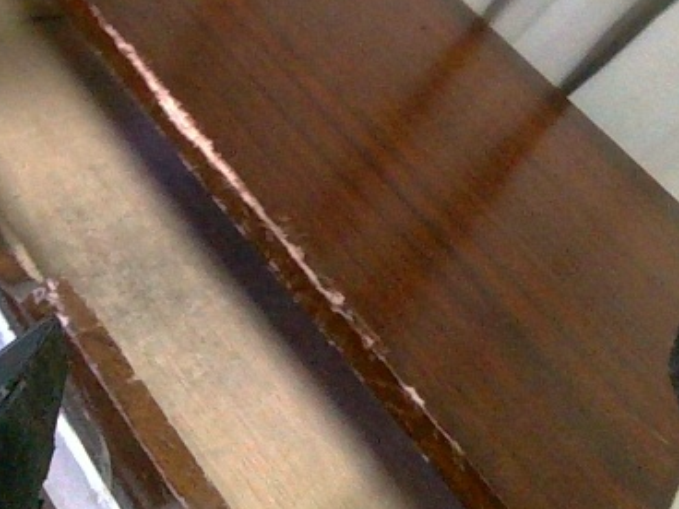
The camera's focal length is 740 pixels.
- depth at the drawer at pixel (131, 277): 0.29 m
- the drawer at pixel (131, 277) lateral position vs fingertips: 0.07 m left
